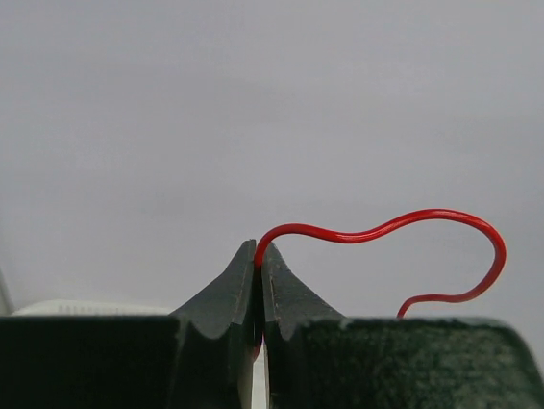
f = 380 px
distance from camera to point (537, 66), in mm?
About 445 millimetres.
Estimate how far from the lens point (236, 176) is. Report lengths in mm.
Its depth is about 513 millimetres.
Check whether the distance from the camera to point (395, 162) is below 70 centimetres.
yes
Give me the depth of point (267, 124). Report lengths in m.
0.474 metres, roughly.
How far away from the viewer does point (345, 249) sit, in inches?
Around 23.2 inches.
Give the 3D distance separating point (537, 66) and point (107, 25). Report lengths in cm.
It comes to 49.5 centimetres.
